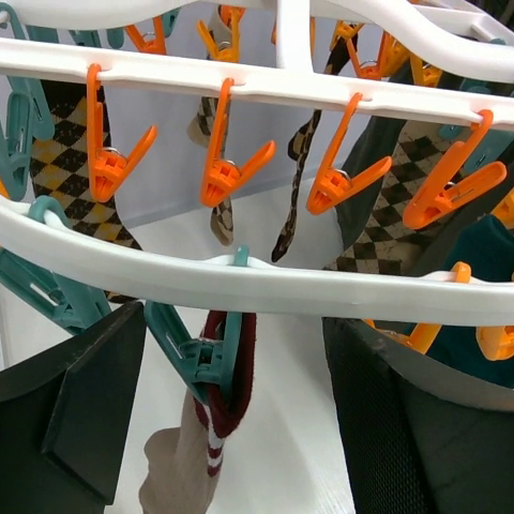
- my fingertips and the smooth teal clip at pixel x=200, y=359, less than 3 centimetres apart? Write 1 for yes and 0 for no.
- 1
